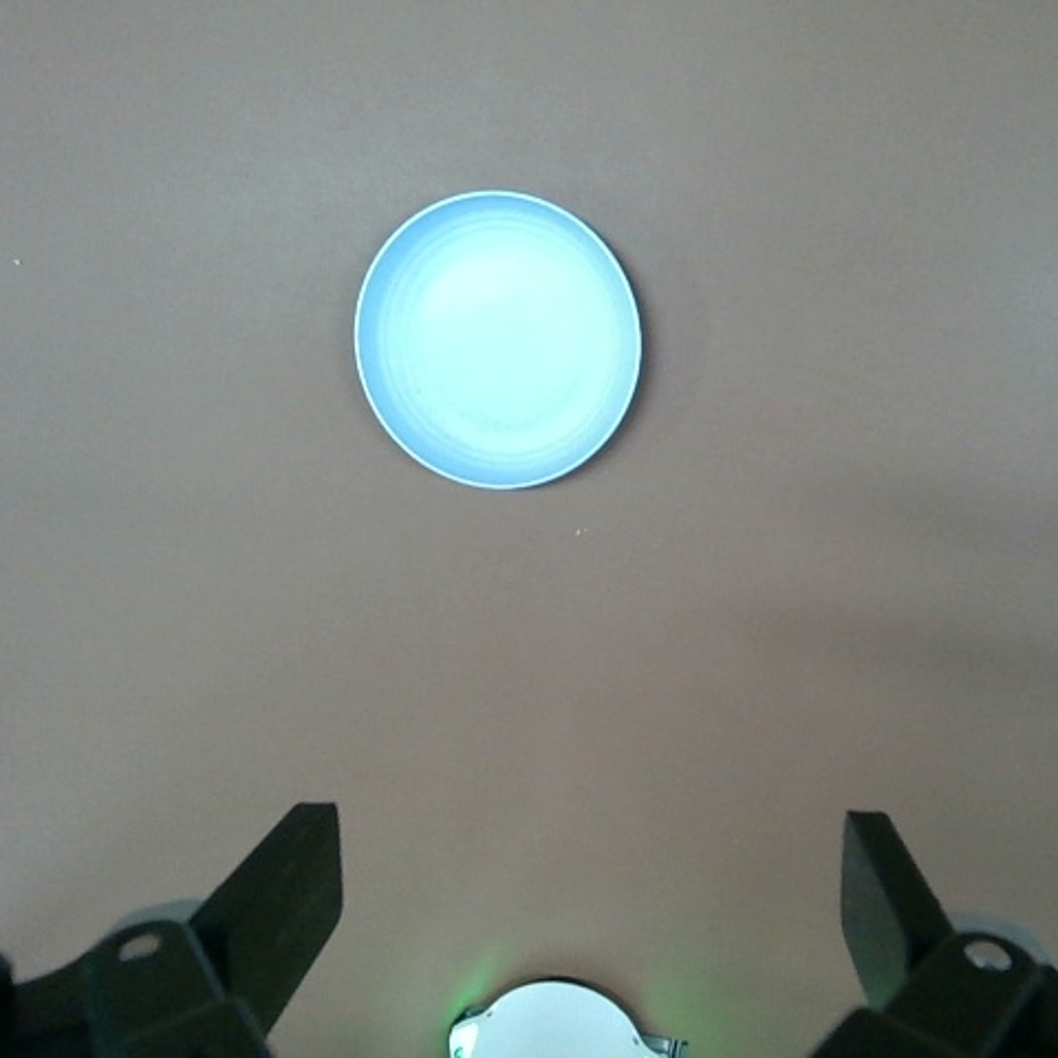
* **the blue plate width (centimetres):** 20.0
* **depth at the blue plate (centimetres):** 60.3
